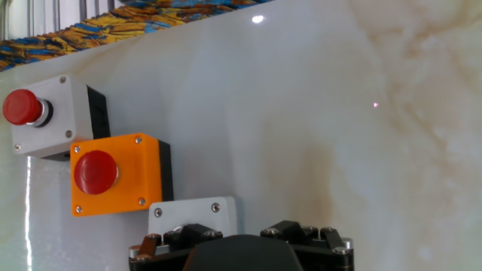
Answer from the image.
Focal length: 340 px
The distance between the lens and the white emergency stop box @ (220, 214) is 0.29 m.
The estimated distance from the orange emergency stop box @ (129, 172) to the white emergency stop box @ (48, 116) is 0.10 m.
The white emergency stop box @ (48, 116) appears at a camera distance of 0.34 m.
